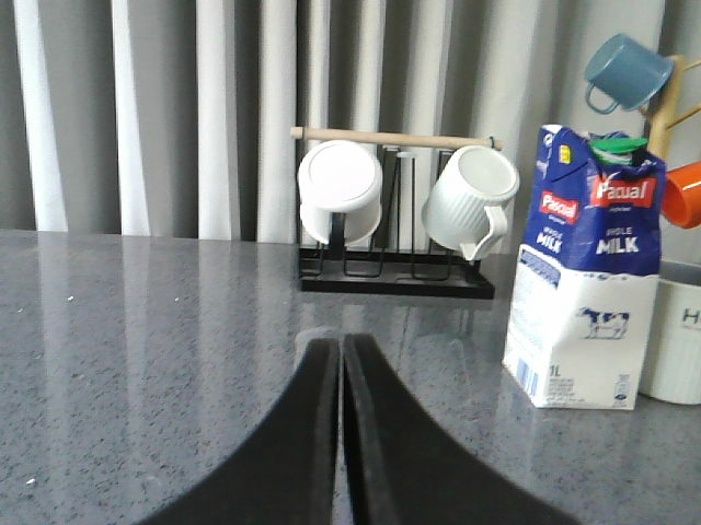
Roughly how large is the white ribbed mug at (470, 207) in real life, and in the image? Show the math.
True span ≈ 11.5 cm
Opposite edges: (448, 247), (500, 154)
Span in the image = √((500 − 448)² + (247 − 154)²) = 107 px
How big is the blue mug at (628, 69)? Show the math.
True span ≈ 8.9 cm
Opposite edges: (605, 112), (641, 46)
Span in the image = √((641 − 605)² + (112 − 46)²) = 75 px
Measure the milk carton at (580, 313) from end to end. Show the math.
True span ≈ 17.6 cm
Opposite edges: (567, 407), (602, 166)
Span in the image = √((602 − 567)² + (407 − 166)²) = 244 px
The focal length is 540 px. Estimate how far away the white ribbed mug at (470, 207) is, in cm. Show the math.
Distance from the camera = focal length × true span ÷ span in the image = 540 × 11.5 ÷ 107 = 58.0 cm
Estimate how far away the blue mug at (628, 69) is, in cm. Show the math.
Distance from the camera = focal length × true span ÷ span in the image = 540 × 8.9 ÷ 75 = 64.1 cm
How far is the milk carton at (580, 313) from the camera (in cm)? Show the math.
Distance from the camera = focal length × true span ÷ span in the image = 540 × 17.6 ÷ 244 = 39.0 cm
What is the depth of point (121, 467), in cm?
30.5
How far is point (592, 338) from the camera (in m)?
0.378
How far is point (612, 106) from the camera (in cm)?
68.4
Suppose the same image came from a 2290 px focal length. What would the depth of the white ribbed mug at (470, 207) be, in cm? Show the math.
Distance from the camera = focal length × true span ÷ span in the image = 2290 × 11.5 ÷ 107 = 246.1 cm
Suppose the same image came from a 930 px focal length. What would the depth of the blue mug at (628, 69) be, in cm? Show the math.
Distance from the camera = focal length × true span ÷ span in the image = 930 × 8.9 ÷ 75 = 110.4 cm
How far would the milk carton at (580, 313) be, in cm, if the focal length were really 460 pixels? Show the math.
Distance from the camera = focal length × true span ÷ span in the image = 460 × 17.6 ÷ 244 = 33.2 cm
